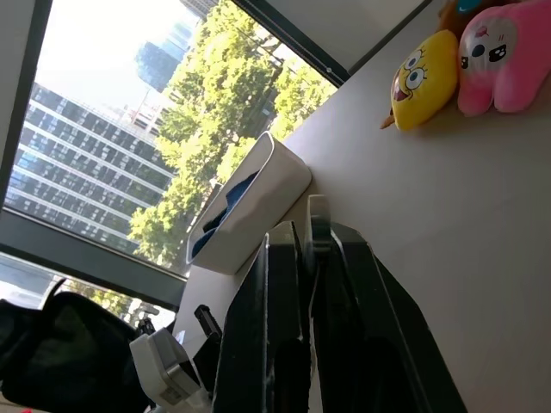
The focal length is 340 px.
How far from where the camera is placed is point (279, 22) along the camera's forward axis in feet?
2.425

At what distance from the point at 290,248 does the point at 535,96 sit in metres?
0.327

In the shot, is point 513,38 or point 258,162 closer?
point 513,38

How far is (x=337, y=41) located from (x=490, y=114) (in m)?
0.510

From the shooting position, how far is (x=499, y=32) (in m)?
0.283

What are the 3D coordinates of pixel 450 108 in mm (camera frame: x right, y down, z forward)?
(196, -109, 372)

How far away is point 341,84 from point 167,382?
29.08 inches

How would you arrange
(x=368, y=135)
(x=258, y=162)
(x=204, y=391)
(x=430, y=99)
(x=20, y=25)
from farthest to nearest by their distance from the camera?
(x=20, y=25)
(x=258, y=162)
(x=368, y=135)
(x=430, y=99)
(x=204, y=391)

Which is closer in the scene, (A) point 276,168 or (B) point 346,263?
(B) point 346,263

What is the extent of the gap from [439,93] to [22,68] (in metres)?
0.973

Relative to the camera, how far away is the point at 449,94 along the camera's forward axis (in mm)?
347

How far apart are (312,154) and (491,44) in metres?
0.345

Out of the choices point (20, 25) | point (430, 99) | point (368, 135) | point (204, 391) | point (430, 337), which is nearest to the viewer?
point (430, 337)

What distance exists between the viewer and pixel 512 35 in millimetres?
276

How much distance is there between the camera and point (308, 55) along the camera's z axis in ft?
2.540

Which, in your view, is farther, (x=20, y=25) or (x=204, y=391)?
(x=20, y=25)

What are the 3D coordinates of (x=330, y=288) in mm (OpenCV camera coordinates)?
(12, 16, 70)

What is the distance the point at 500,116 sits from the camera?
31.4 cm

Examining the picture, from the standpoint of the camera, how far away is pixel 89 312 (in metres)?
1.138

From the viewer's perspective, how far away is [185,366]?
0.781 ft

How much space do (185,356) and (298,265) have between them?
0.210 m

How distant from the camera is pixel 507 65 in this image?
28.0 centimetres

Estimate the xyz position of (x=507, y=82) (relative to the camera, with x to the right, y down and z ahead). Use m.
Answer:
(0.198, -0.106, 0.284)
